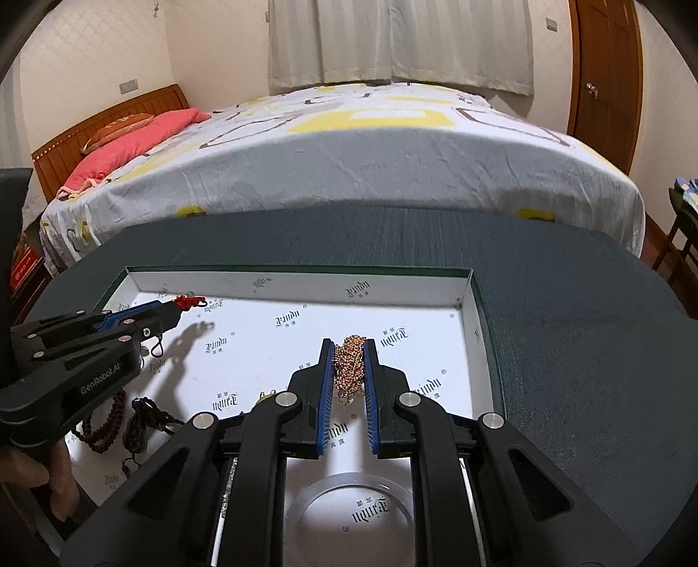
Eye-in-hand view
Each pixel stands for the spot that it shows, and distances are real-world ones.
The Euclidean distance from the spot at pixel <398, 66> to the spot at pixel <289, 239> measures 154.1 cm.
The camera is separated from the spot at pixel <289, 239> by 30.2 cm.
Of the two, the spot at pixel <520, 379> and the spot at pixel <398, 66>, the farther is the spot at pixel <398, 66>.
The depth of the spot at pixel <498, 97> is 118.6 cm.
